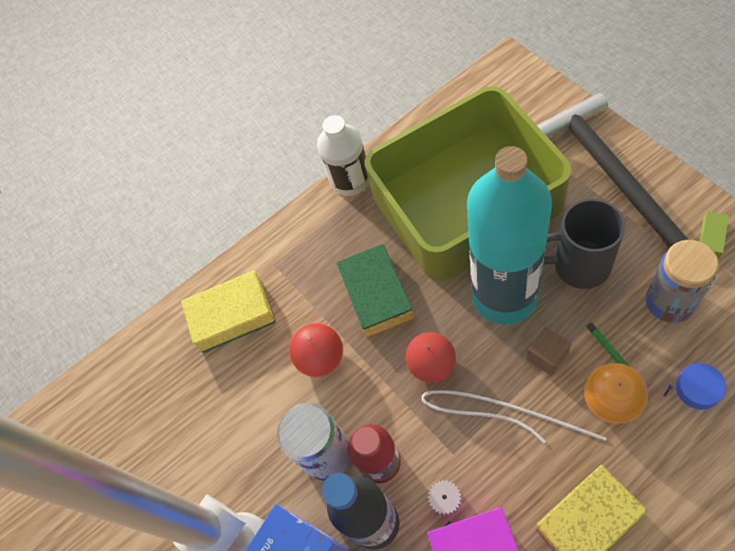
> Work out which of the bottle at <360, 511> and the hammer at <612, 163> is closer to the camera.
The bottle.
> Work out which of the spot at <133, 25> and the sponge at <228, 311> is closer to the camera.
The sponge at <228, 311>.
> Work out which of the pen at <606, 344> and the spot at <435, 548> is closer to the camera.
The spot at <435, 548>.
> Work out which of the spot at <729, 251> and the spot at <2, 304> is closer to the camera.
The spot at <729, 251>.
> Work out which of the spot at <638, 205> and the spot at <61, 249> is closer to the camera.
The spot at <638, 205>.
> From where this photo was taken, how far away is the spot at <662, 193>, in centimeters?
98.9 cm.
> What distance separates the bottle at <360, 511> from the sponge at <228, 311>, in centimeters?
38.0 cm.
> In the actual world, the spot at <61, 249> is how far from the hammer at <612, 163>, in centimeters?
159.2 cm.
